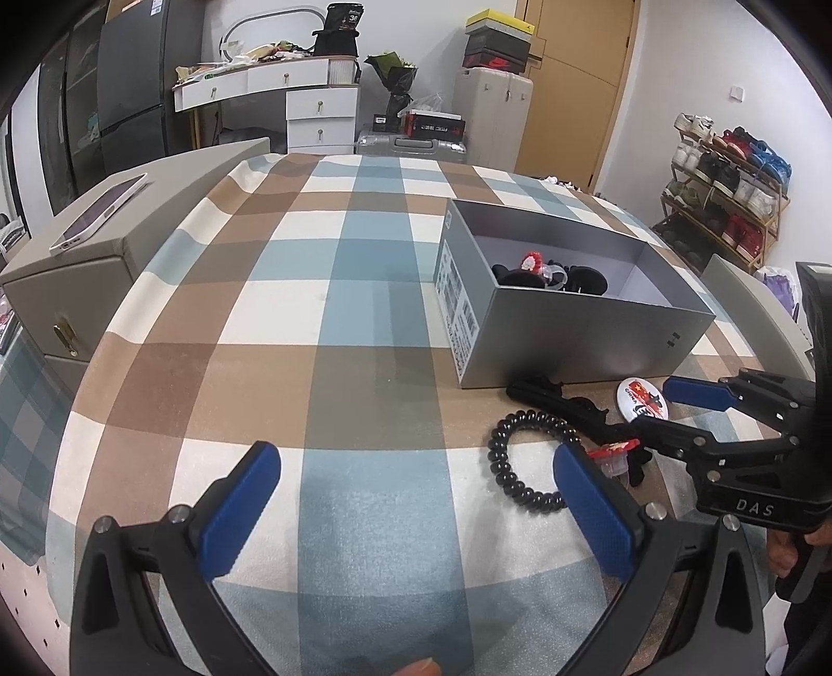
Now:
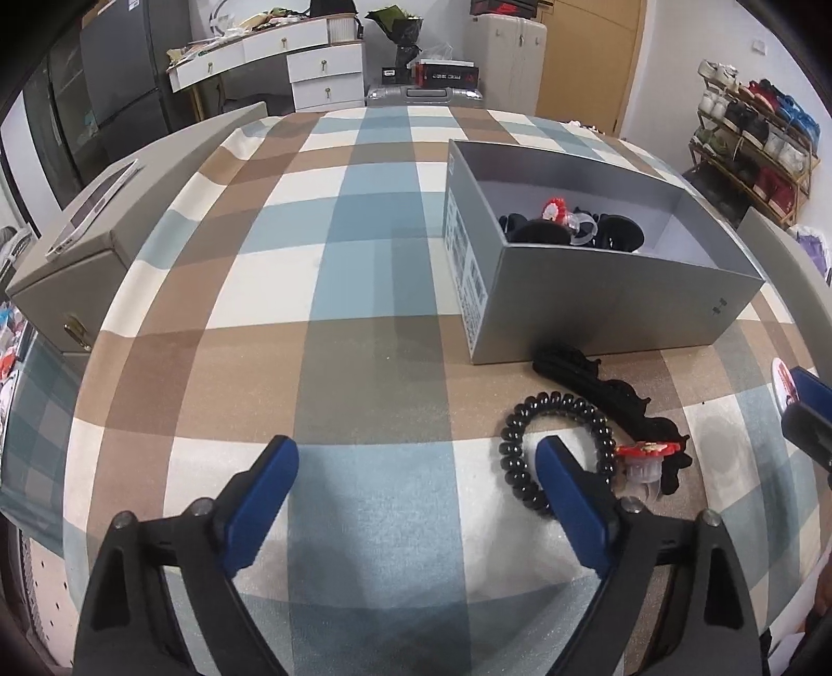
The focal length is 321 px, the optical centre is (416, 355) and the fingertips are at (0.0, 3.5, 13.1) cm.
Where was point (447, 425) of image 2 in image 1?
[440, 437]
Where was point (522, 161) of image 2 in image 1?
[507, 220]
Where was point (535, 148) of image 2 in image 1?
[518, 208]
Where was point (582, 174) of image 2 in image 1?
[557, 232]
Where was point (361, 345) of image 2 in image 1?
[363, 369]
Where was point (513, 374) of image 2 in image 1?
[493, 397]
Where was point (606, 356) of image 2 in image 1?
[570, 383]
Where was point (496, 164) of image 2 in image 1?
[485, 221]
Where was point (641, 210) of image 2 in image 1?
[606, 261]
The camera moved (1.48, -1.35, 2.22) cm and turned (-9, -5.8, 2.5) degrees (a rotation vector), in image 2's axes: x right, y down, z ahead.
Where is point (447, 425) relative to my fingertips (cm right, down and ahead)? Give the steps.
Same point in image 1: (440, 437)
Lens distortion: small
Corrected for the turn = (440, 437) rotated by (9, 5.8, -2.5) degrees = (474, 384)
Shift in y = 384 - 425 = -41 px
Pixels from centre = 384 - 355 = 29 px
Depth = (focal length · move down - pixels from centre · move ahead) / shift = (321 · (-1.35) - 29 · 2.22) / (-41) = (-433.35 - 64.38) / (-41) = -497.73 / (-41) = 12.1 cm
Right of the camera = (x - centre x) · depth / focal length = (447 - 416) · 12.1 / 321 = 1.2 cm
Down from the camera = (y - centre y) · depth / focal length = (425 - 355) · 12.1 / 321 = 2.6 cm
Offset = (right, down, depth) - fingertips = (1.2, 2.6, 12.1) - (0.0, 3.5, 13.1) = (1.2, -0.9, -1.0) cm
Between the fingers? maybe
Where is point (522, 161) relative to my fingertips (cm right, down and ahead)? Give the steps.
Same point in image 1: (507, 220)
Lens distortion: too large to triangulate
Depth by eye ≈ 14.8 cm
Right of the camera ≈ 5.9 cm
Down from the camera ≈ -10.8 cm
Offset = (right, down, depth) - fingertips = (5.9, -10.8, 14.8) - (0.0, 3.5, 13.1) = (5.9, -14.3, 1.7) cm
Between the fingers? no
